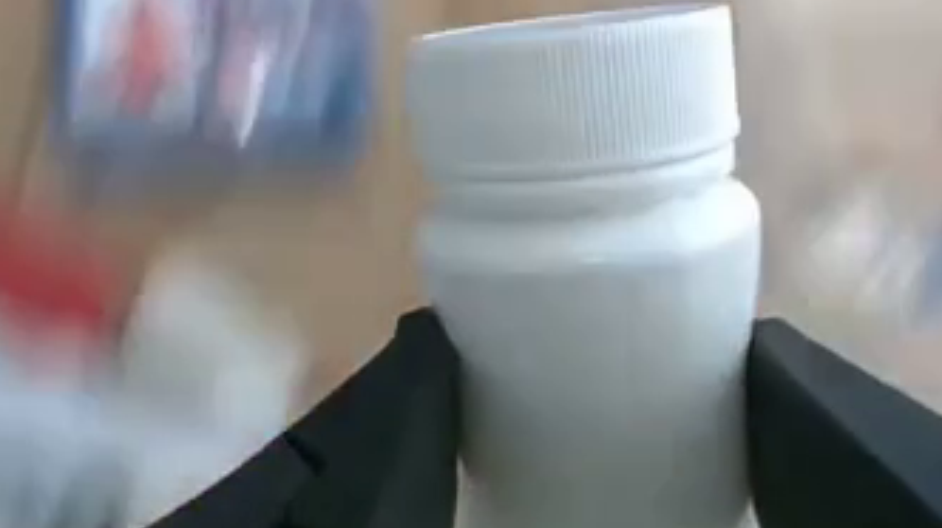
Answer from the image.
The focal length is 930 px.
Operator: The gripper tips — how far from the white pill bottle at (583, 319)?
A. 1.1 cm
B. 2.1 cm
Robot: B
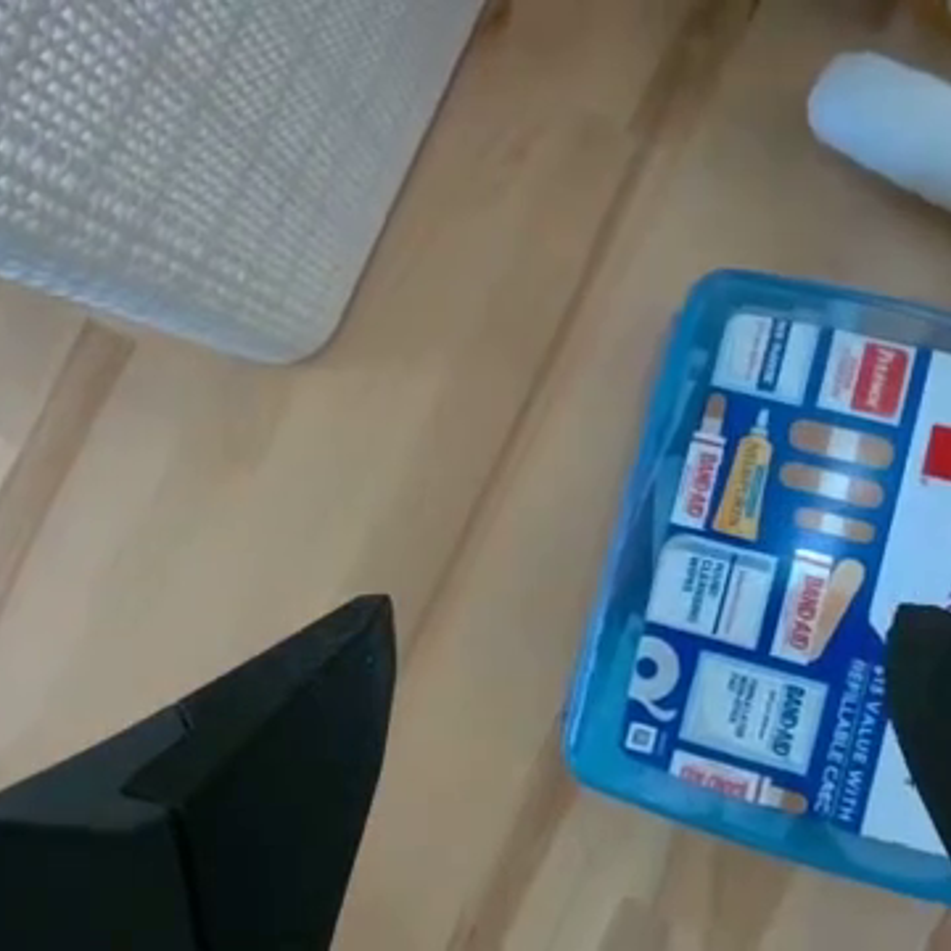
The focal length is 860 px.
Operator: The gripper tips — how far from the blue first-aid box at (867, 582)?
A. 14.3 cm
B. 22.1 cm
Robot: A
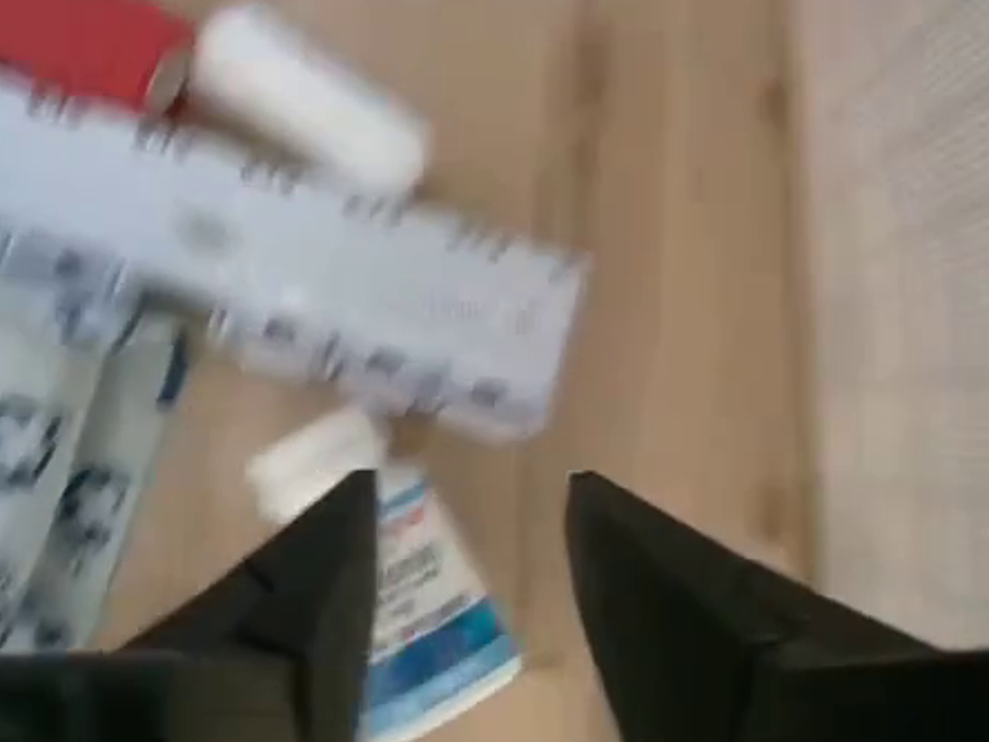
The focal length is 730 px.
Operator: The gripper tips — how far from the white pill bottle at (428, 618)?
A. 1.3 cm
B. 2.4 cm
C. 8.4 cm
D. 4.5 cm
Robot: C
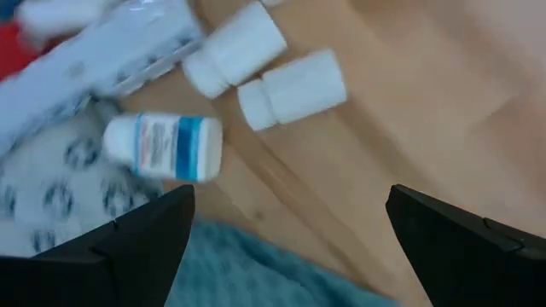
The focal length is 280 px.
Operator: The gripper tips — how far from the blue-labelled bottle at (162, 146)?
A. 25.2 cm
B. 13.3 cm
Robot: B
